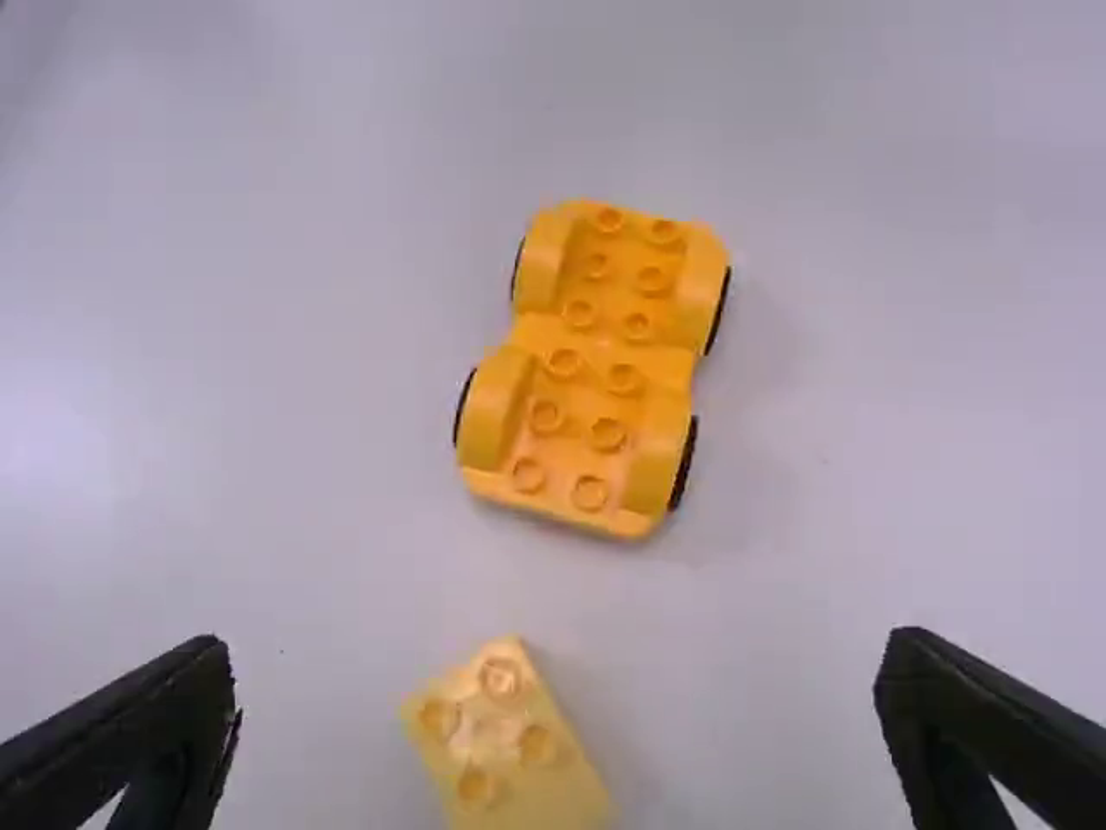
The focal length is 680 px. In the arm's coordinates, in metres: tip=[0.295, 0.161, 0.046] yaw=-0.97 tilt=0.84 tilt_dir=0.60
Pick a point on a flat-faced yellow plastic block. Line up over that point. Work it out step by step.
Flat-faced yellow plastic block: at (505, 759)
Spot straight below the gripper: (562, 685)
Offset right in the picture ≈ -0.014 m
Offset up in the picture ≈ -0.016 m
Picture right, in the arm's axes = (cos(yaw), sin(yaw)) = (cos(-0.97), sin(-0.97)) = (0.565, -0.825)
Picture up, in the arm's axes = (-sin(yaw), cos(yaw)) = (0.825, 0.565)
Move = offset right × picture right + offset up × picture up = -0.014 × (0.565, -0.825) + (-0.016) × (0.825, 0.565) = (-0.021, 0.003) m
New position = tip + move = (0.295, 0.161) + (-0.021, 0.003) = (0.274, 0.164) m
Length of the move = √((-0.021)² + 0.003²) = 0.021 m
Already lined up (within 0.02 m)? 0.021 ≥ 0.02, so no
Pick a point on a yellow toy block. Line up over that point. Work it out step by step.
Yellow toy block: at (574, 424)
Spot straight below the gripper: (562, 685)
Offset right in the picture ≈ 0.004 m
Offset up in the picture ≈ 0.064 m
Picture right, in the arm's axes = (cos(yaw), sin(yaw)) = (cos(-0.97), sin(-0.97)) = (0.565, -0.825)
Picture up, in the arm's axes = (-sin(yaw), cos(yaw)) = (0.825, 0.565)
Move = offset right × picture right + offset up × picture up = 0.004 × (0.565, -0.825) + 0.064 × (0.825, 0.565) = (0.055, 0.033) m
New position = tip + move = (0.295, 0.161) + (0.055, 0.033) = (0.350, 0.194) m
Length of the move = √(0.055² + 0.033²) = 0.064 m
Already lined up (within 0.02 m)? 0.064 ≥ 0.02, so no
